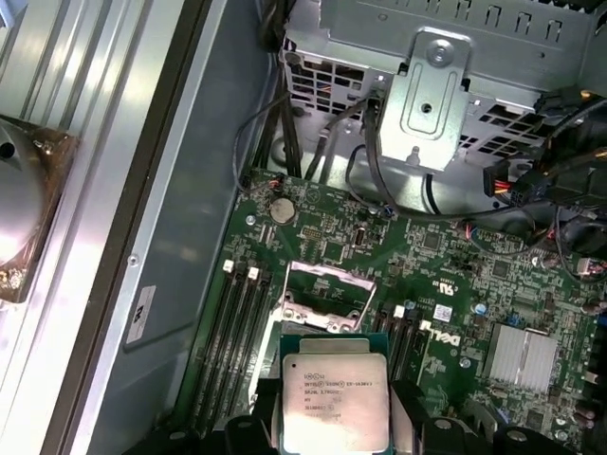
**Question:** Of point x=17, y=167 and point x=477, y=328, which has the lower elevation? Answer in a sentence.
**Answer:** Point x=477, y=328 is lower.

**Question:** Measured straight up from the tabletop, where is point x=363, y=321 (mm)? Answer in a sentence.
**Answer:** It's 18 millimetres up.

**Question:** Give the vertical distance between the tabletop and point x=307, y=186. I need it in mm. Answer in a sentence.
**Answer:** It's 16 millimetres up.

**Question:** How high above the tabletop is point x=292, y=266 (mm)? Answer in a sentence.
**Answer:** It's 20 millimetres up.

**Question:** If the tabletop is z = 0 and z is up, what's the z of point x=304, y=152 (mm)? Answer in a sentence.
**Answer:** It's 0 millimetres up.

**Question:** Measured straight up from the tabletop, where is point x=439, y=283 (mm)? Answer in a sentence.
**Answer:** It's 16 millimetres up.

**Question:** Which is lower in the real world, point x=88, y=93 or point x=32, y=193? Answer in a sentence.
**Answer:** Point x=88, y=93 is lower.

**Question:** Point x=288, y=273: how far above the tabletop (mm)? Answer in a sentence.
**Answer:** Its height is 27 millimetres.

